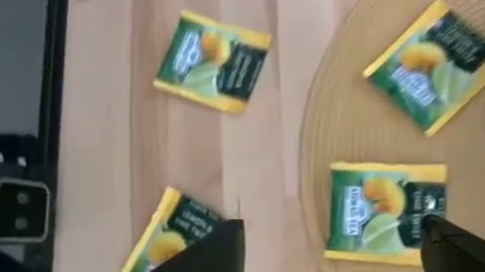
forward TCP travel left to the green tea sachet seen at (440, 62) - 20 centimeters
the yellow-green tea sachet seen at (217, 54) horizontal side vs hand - Left
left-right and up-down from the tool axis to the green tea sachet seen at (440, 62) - 8 centimeters to the right, 2 centimeters up
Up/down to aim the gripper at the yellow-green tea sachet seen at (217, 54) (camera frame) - Up
